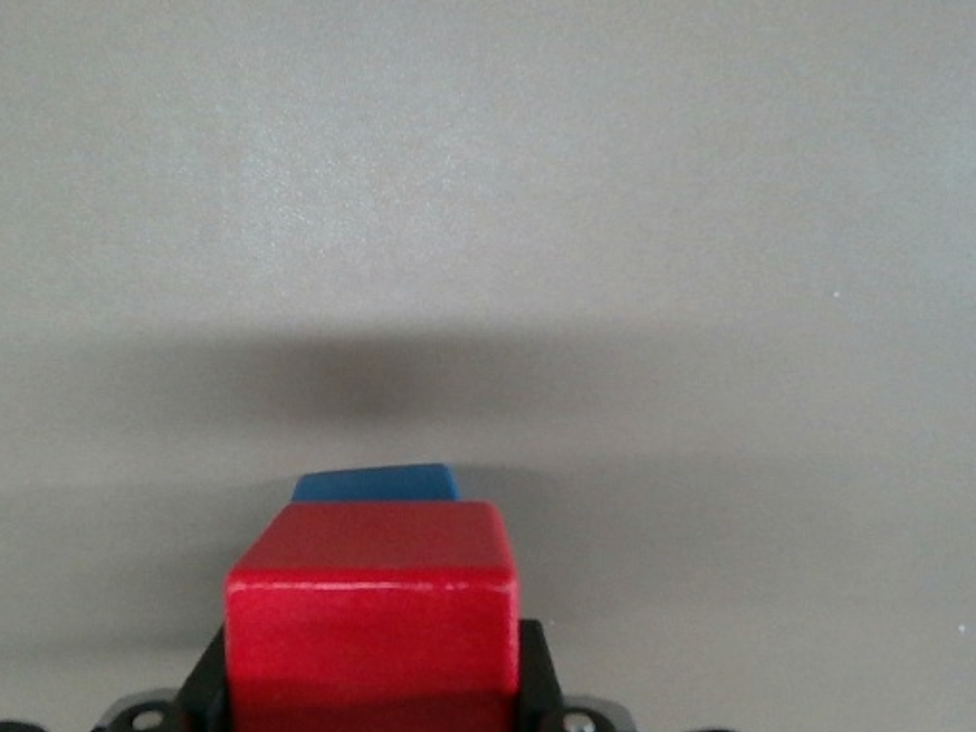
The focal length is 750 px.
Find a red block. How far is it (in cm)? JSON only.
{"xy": [369, 610], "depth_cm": 12.6}
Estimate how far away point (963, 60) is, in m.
0.235
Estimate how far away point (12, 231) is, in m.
0.221
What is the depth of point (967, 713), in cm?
27.0
